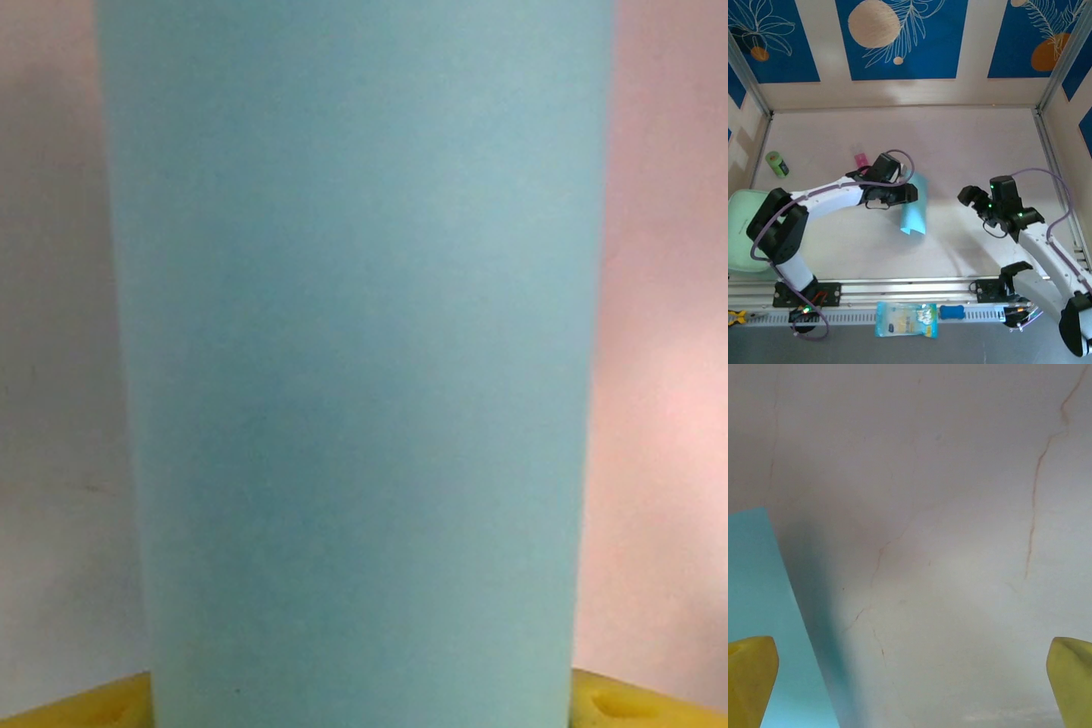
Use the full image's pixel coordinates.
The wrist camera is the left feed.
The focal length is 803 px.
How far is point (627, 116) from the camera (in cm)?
21.6
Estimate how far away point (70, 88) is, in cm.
13.6
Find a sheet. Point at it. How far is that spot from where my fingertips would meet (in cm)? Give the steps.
Where the fingertips would meet: at (359, 709), depth ≈ 9.4 cm
Sheet: at (357, 395), depth ≈ 5.4 cm
Forward = object depth - fingertip depth = 5.4 - 9.4 = -4.0 cm
Right of the fingertips ≈ -0.1 cm
Down from the fingertips ≈ -3.6 cm
Total distance = √(forward² + right² + down²) = √((-4.0)² + (-0.1)² + (-3.6)²) = 5.4 cm
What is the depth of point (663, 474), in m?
0.245
